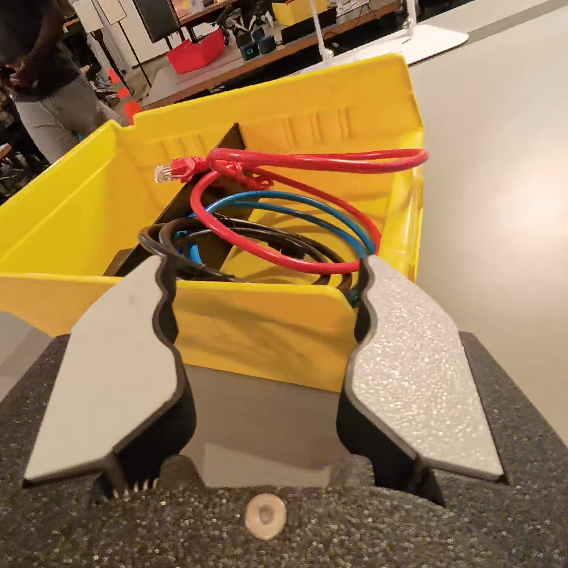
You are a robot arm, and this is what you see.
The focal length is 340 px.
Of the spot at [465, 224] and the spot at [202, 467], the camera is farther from the spot at [465, 224].
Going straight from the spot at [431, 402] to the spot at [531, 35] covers 57.4 cm.
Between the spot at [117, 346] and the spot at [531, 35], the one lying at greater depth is the spot at [531, 35].
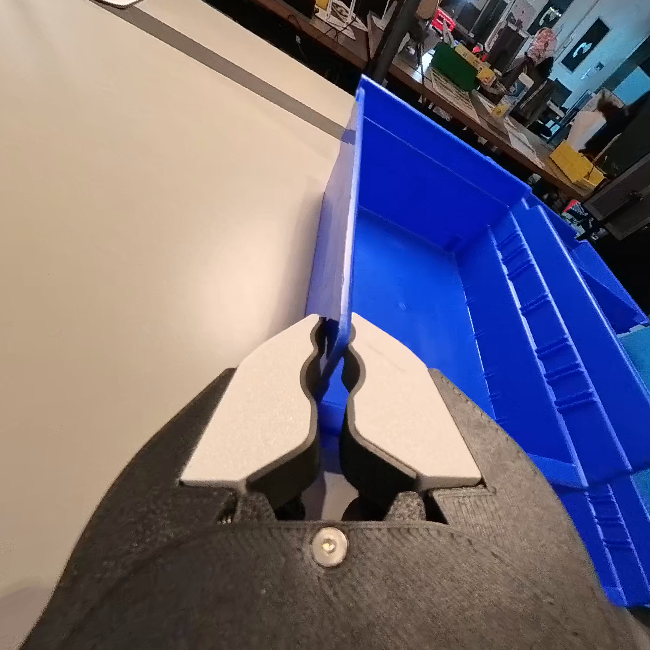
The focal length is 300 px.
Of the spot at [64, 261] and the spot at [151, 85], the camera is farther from the spot at [151, 85].
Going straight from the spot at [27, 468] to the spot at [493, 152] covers 222.5 cm.
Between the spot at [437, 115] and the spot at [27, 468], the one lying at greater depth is the spot at [437, 115].
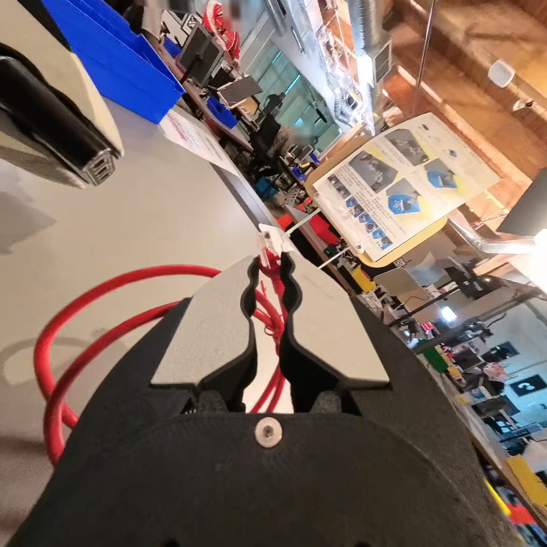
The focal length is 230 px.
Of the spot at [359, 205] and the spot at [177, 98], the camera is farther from the spot at [359, 205].
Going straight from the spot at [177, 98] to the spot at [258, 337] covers 55.5 cm.
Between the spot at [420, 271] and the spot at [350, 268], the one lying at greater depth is the spot at [350, 268].
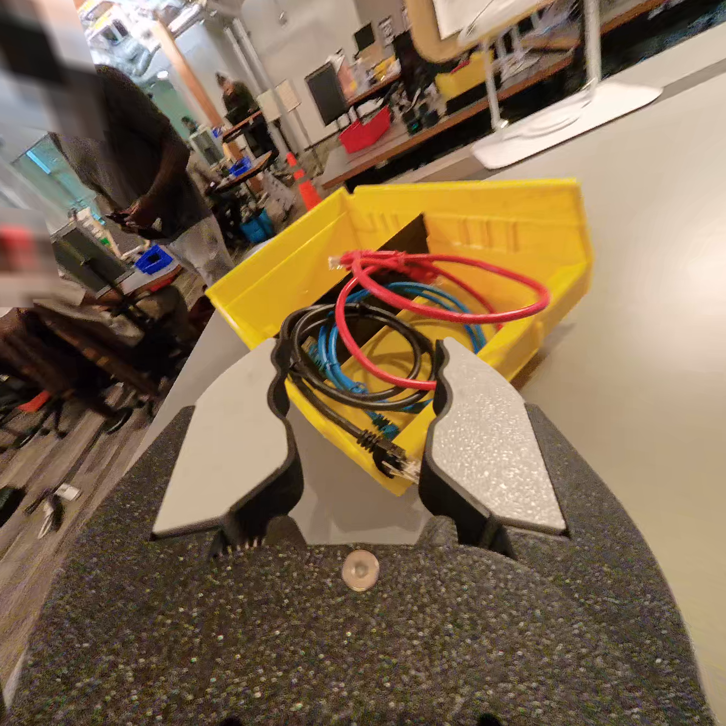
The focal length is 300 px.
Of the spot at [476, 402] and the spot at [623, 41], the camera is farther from the spot at [623, 41].
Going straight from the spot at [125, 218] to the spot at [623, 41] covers 226.0 cm.
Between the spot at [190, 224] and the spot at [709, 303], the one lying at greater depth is the spot at [190, 224].
